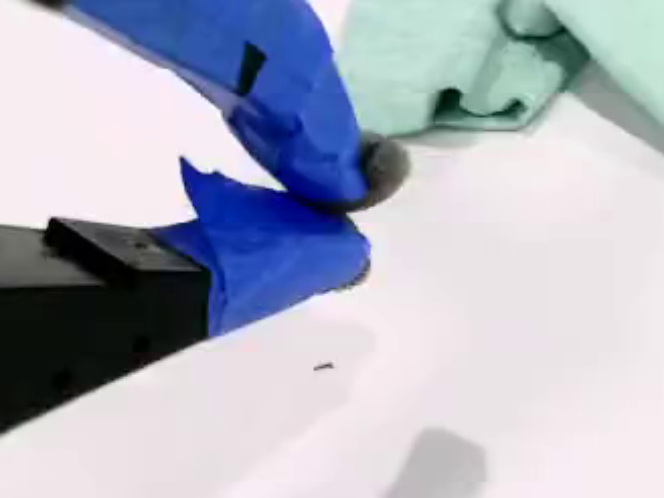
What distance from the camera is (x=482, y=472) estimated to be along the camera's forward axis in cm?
15.4

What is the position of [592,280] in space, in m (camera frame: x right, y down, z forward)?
(0.053, 0.006, 0.159)

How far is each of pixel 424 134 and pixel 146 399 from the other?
9.7cm

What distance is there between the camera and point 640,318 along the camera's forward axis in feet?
0.500

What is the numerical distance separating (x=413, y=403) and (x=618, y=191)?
6.2 centimetres

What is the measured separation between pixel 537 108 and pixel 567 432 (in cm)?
7.5

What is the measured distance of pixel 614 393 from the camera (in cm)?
14.9

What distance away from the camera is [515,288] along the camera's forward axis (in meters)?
0.166

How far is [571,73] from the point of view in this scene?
0.598ft

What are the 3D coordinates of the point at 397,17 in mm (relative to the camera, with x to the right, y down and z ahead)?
(16, -56, 197)

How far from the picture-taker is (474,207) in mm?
179

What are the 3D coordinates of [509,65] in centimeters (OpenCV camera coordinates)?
(4.1, -4.2, 18.5)

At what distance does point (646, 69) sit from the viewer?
0.528 feet

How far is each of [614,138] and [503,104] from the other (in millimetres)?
27

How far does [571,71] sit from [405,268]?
5.9 cm

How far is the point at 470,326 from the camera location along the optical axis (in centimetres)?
16.7

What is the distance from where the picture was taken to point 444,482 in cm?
15.7
